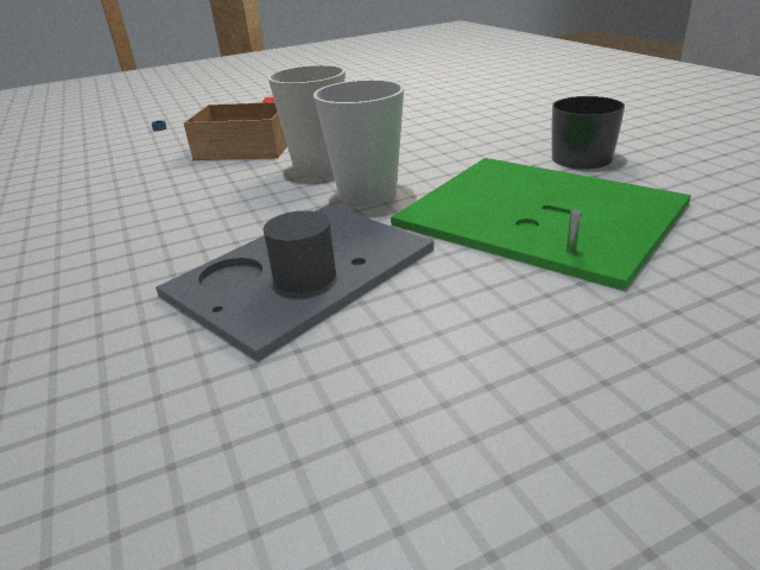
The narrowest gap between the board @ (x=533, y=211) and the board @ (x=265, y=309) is 0.013 m.
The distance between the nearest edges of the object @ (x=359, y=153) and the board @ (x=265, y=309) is 0.022 m.
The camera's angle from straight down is 58 degrees.
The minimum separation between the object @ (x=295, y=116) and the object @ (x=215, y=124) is 0.033 m.
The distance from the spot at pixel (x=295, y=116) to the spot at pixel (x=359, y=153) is 0.114 m.
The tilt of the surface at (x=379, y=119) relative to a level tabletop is 83 degrees.
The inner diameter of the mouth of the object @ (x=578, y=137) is 0.068 m.
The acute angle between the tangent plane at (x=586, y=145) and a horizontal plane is 85 degrees.
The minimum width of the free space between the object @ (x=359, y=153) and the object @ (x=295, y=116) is 0.021 m.
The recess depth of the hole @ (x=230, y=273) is 0.007 m.
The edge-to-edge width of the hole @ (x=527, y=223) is 0.020 m.
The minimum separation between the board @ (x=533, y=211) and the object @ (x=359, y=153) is 0.034 m.
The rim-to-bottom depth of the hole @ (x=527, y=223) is 0.004 m.
